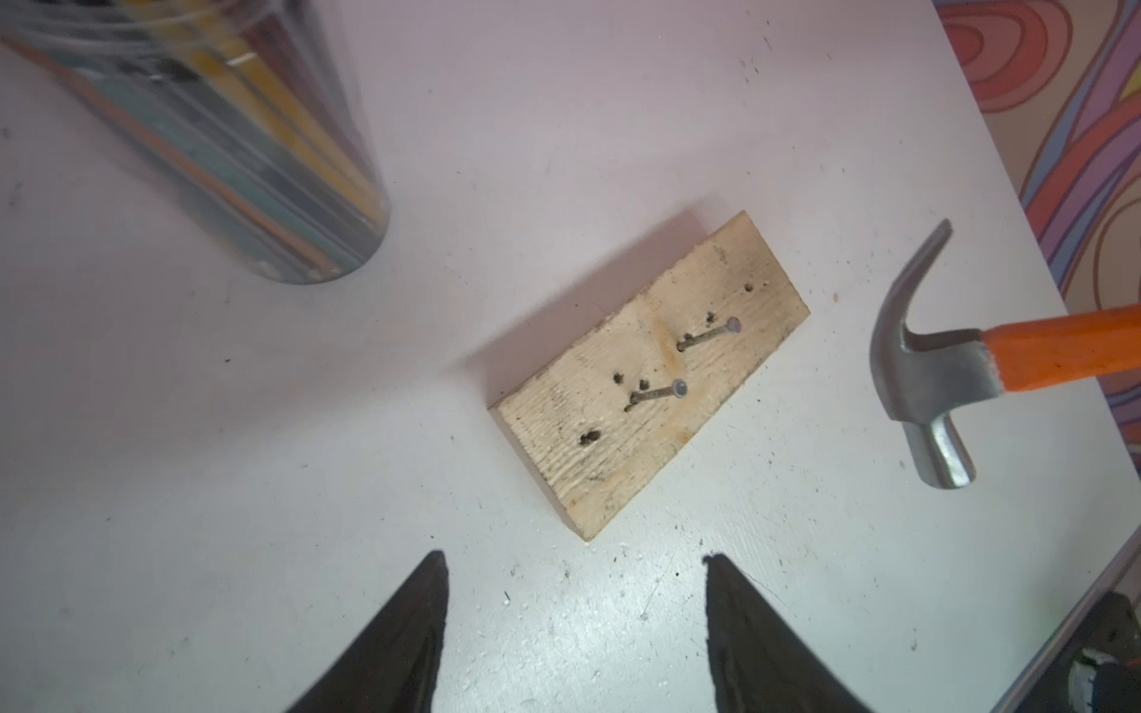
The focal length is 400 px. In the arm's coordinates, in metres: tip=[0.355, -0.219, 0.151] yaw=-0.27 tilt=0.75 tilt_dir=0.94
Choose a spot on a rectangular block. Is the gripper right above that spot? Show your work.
Rectangular block: at (642, 444)
Spot straight below the gripper: (495, 502)
Error right in the picture ≈ 0.072 m
Error up in the picture ≈ 0.029 m
Picture right, in the arm's axes = (cos(yaw), sin(yaw)) = (cos(-0.27), sin(-0.27)) = (0.964, -0.267)
Picture up, in the arm's axes = (-sin(yaw), cos(yaw)) = (0.267, 0.964)
Move = error right · picture right + error up · picture up = 0.072 · (0.964, -0.267) + 0.029 · (0.267, 0.964) = (0.077, 0.009) m
New position = tip + move = (0.355, -0.219) + (0.077, 0.009) = (0.432, -0.210) m
Distance to move = √(0.077² + 0.009²) = 0.078 m
Lined up (within 0.02 m)? 0.078 ≥ 0.02, so no
